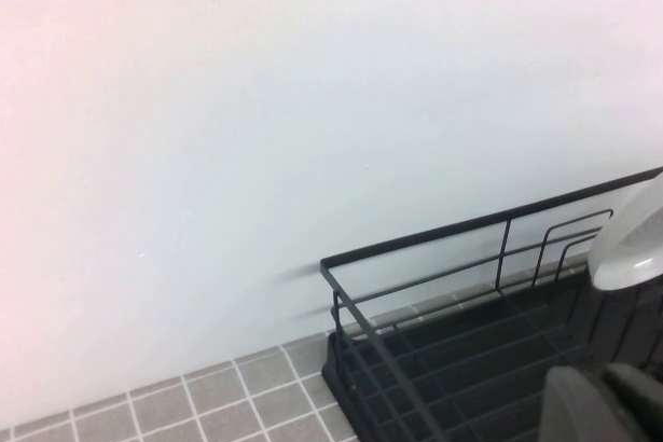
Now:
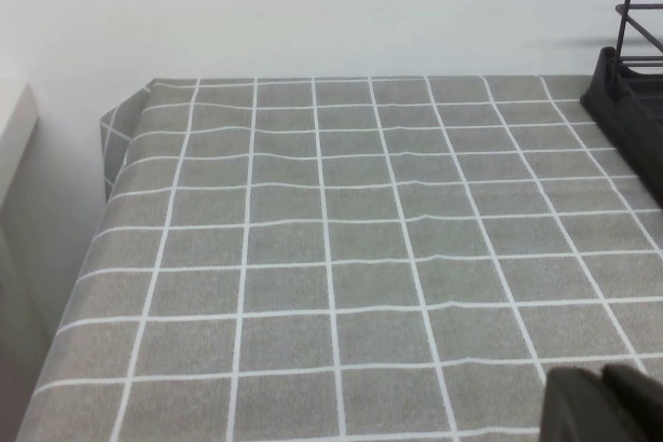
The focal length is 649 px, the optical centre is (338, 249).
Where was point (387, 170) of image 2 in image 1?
out of view
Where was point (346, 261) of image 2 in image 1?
out of view
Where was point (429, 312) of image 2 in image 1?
out of view
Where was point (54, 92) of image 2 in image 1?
out of view
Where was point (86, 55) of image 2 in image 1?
out of view
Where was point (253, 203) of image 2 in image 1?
out of view
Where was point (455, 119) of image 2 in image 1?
[218, 432]
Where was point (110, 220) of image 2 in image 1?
out of view
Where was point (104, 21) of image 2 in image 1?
out of view
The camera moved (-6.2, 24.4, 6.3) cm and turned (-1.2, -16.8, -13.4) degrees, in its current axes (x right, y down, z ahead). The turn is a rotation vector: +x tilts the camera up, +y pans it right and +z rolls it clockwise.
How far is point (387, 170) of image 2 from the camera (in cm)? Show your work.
Match in image 1: out of view, so can't triangulate
Depth ≈ 46.1 cm
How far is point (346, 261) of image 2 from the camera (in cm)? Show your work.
Match in image 1: out of view, so can't triangulate
Depth ≈ 38.5 cm
